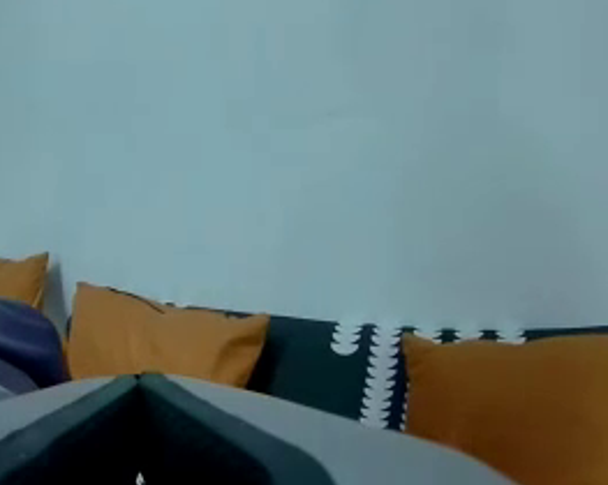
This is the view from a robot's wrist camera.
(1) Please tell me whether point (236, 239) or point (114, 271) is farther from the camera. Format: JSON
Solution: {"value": "point (114, 271)"}
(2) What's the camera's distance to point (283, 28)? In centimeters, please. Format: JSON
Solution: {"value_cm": 58}
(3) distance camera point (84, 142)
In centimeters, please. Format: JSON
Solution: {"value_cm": 78}
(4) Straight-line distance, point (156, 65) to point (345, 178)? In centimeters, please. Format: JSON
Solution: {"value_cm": 47}
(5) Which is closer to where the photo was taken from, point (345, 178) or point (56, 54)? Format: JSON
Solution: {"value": "point (345, 178)"}
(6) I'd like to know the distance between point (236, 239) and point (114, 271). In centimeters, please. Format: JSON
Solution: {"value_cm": 41}
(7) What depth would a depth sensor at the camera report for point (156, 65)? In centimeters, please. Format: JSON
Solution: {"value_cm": 67}
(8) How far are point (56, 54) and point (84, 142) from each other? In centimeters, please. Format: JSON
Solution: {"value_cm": 30}
